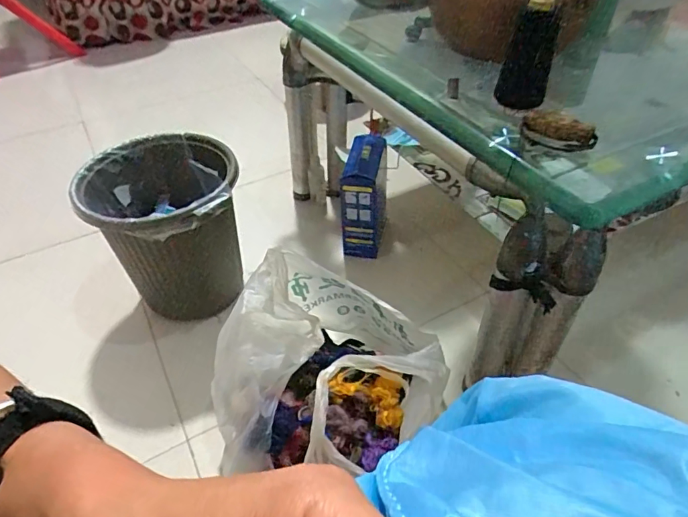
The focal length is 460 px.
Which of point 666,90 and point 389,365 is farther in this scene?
point 666,90

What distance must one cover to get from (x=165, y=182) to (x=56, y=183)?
1.366 metres

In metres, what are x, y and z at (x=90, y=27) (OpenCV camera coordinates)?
(-1.011, -0.923, 1.847)

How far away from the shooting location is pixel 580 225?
47.2 centimetres

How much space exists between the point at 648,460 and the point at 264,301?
490mm

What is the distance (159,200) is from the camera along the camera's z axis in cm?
84.5

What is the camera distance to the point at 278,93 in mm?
1490

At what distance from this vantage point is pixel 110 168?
80.1 centimetres

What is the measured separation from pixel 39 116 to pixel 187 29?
68.9 centimetres

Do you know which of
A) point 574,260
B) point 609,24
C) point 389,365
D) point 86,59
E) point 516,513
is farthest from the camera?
point 86,59

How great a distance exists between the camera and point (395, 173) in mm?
1129

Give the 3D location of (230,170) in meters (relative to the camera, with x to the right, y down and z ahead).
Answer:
(-0.190, -0.146, 0.771)

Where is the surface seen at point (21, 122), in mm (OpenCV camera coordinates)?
(-1301, -547, 1864)

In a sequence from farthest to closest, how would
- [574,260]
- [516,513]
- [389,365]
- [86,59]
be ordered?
[86,59] > [574,260] > [389,365] > [516,513]

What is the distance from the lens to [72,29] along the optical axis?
6.006 ft

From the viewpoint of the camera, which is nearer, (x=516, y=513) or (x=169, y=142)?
(x=516, y=513)

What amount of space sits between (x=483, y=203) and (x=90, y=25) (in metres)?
1.820

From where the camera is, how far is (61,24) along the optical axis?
6.016ft

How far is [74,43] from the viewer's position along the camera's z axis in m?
1.817

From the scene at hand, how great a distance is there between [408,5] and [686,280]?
742 millimetres

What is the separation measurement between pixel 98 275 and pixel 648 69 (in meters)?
1.197

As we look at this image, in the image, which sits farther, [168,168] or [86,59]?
[86,59]

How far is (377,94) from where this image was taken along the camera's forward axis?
2.099ft
